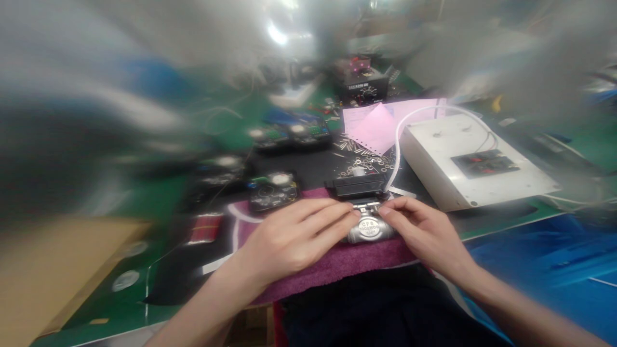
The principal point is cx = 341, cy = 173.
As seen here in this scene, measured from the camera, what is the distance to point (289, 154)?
35.4 cm

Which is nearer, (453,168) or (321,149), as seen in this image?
(453,168)

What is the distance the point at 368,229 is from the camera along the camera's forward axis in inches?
7.59

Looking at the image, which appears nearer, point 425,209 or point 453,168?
point 425,209

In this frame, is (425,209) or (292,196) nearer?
(425,209)

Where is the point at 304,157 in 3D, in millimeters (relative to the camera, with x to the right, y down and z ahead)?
(-84, -48, 345)

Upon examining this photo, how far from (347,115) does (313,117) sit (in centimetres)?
9.8

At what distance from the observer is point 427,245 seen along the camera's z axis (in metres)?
0.158

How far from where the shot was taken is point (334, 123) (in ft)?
1.329

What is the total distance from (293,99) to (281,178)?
0.391 metres

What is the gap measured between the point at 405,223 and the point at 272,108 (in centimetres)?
54.2

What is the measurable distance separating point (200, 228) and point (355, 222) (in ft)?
0.841

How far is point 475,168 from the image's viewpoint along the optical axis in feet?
0.674

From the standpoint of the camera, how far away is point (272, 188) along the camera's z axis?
25.4 cm

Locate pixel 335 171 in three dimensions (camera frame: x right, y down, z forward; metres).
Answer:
(-0.012, -0.006, 0.320)

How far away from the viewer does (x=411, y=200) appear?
0.205 metres

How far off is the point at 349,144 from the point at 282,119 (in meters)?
0.223

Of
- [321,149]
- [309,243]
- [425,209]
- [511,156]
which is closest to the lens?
[309,243]

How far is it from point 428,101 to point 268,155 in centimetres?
41.7

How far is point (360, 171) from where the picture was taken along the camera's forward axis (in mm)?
230

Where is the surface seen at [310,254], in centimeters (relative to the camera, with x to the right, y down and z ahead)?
(-2.7, 9.7, 13.6)

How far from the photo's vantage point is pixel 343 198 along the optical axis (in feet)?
0.707

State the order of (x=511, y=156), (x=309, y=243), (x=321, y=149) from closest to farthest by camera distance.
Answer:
(x=309, y=243), (x=511, y=156), (x=321, y=149)
